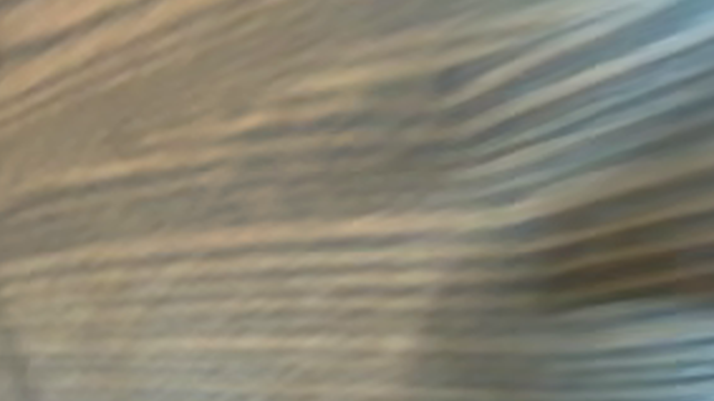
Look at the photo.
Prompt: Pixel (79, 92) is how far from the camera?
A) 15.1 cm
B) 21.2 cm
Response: A)

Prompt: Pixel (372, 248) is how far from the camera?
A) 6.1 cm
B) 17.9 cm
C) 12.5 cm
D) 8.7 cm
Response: C)

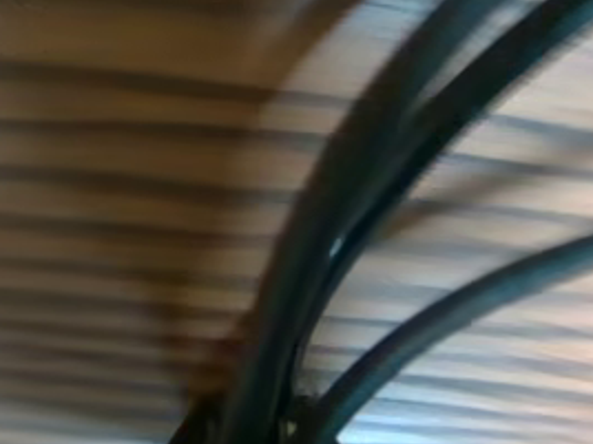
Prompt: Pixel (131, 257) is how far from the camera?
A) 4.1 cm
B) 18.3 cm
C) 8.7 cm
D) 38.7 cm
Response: C)

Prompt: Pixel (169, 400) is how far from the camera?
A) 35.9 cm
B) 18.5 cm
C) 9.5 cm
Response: C)

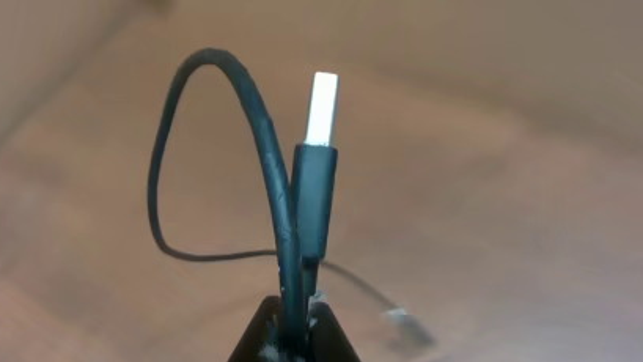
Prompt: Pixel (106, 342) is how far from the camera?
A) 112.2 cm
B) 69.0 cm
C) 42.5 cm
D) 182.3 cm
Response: C)

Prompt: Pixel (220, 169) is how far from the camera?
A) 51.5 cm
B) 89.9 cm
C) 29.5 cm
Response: A)

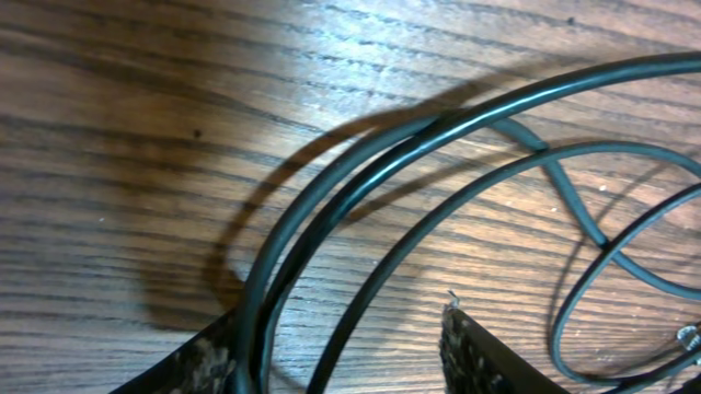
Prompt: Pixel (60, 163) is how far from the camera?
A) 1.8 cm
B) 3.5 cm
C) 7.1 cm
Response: C)

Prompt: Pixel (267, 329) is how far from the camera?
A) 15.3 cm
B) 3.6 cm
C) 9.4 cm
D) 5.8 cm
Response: C)

